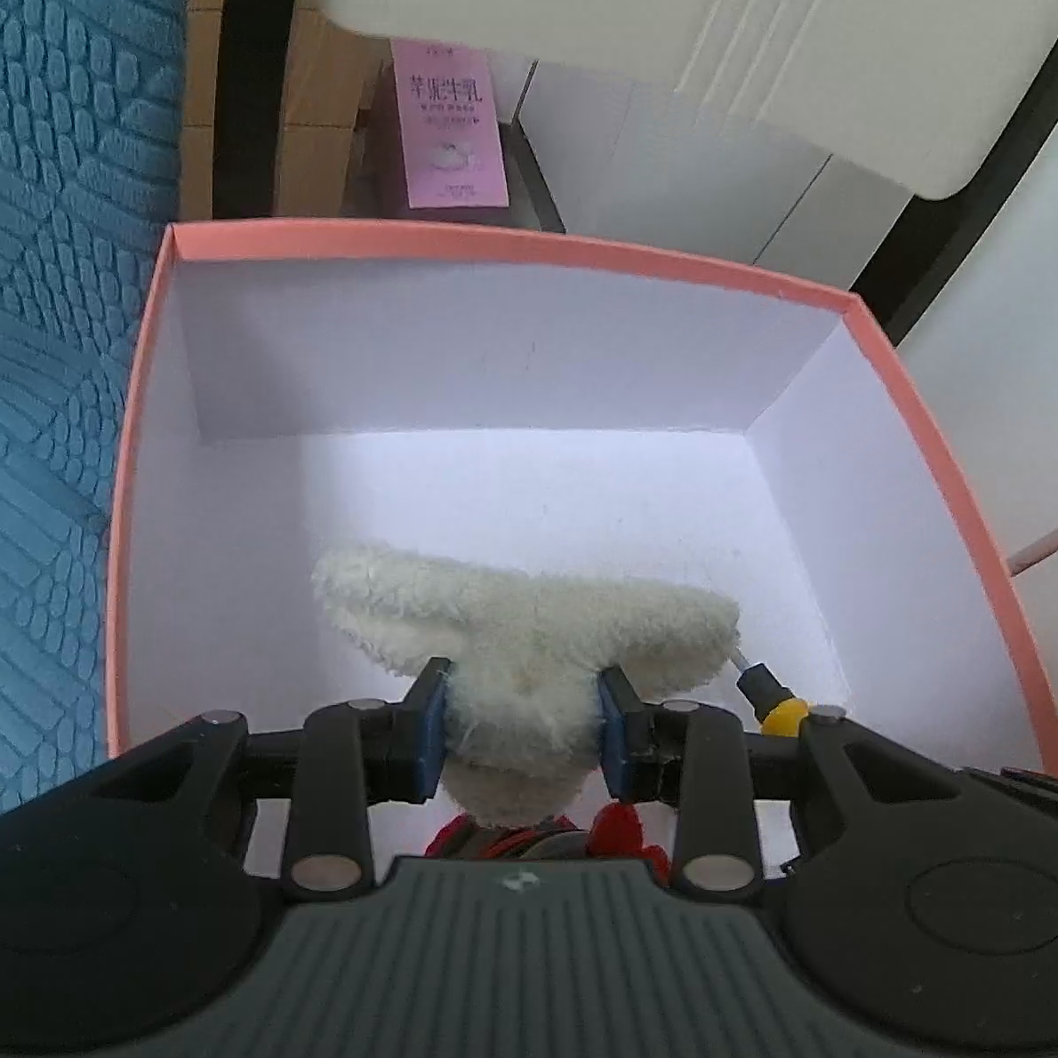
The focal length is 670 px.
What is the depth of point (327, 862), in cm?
6.2
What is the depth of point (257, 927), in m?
0.050
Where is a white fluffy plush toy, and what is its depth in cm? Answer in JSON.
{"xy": [525, 620], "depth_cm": 14.1}
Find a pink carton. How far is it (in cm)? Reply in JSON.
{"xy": [450, 132], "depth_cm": 81.7}
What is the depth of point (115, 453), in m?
0.252
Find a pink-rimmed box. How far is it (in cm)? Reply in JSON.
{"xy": [166, 336], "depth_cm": 17.3}
